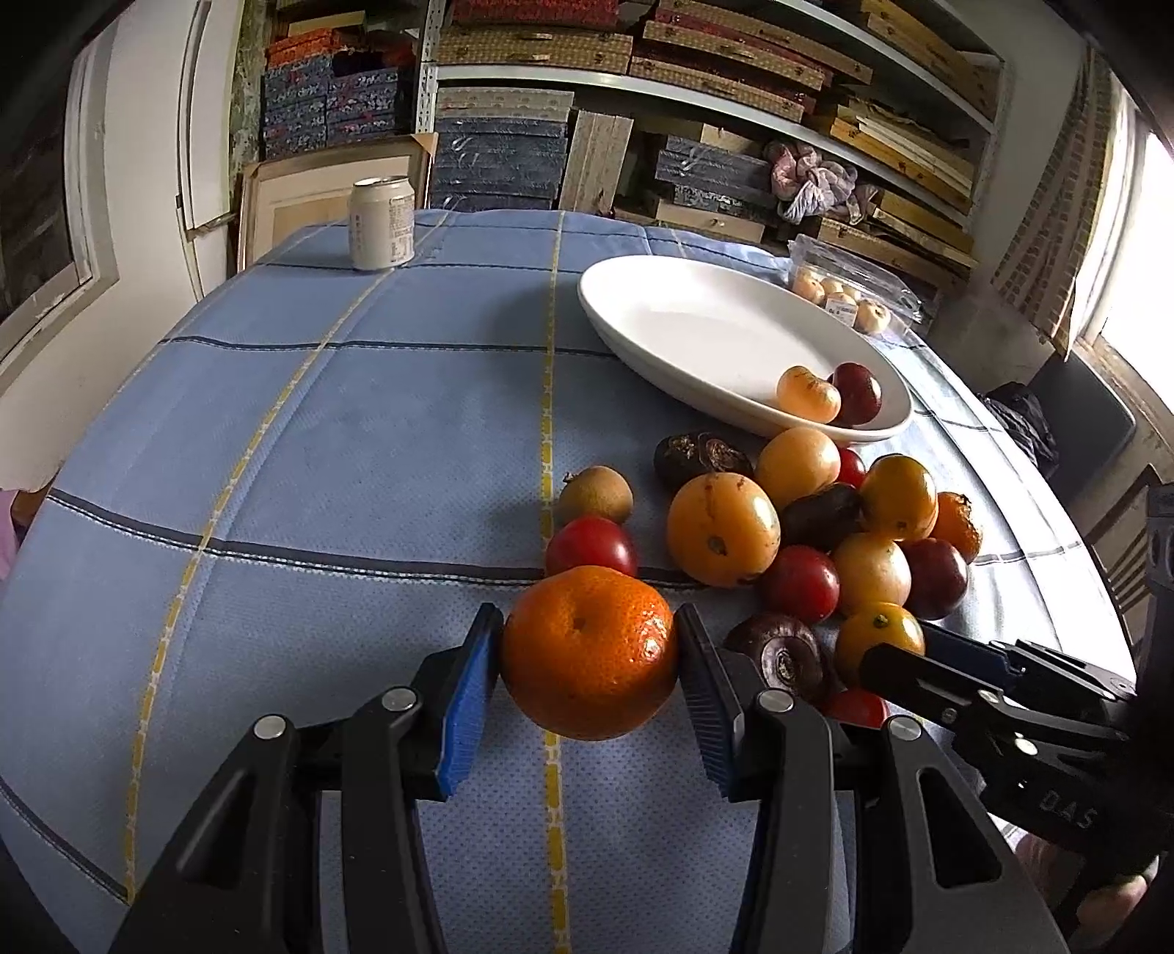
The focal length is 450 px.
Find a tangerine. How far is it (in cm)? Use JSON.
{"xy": [588, 643], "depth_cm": 9.9}
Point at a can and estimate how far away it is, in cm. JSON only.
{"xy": [381, 207], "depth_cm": 30.6}
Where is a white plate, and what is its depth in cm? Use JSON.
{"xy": [715, 336], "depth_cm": 32.7}
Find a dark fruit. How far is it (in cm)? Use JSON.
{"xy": [800, 584], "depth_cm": 15.6}
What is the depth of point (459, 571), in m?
0.165
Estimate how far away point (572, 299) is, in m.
0.342
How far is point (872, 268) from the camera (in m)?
0.452
